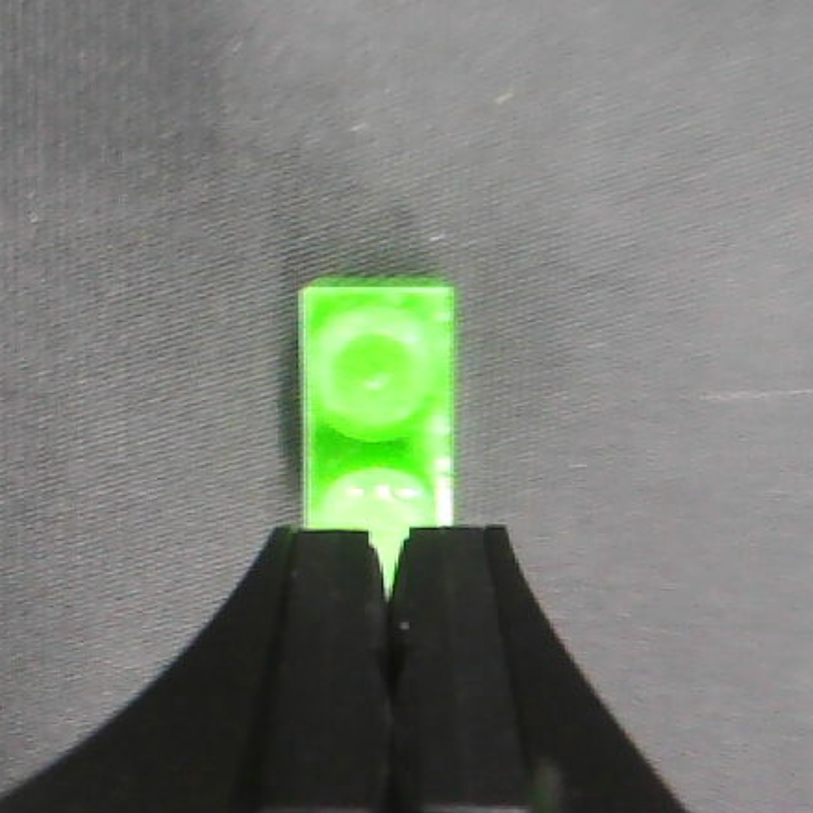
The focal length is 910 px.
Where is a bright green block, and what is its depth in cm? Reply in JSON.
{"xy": [376, 337], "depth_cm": 17.9}
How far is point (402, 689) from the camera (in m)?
0.08
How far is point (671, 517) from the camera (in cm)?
21.0
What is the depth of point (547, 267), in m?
0.21
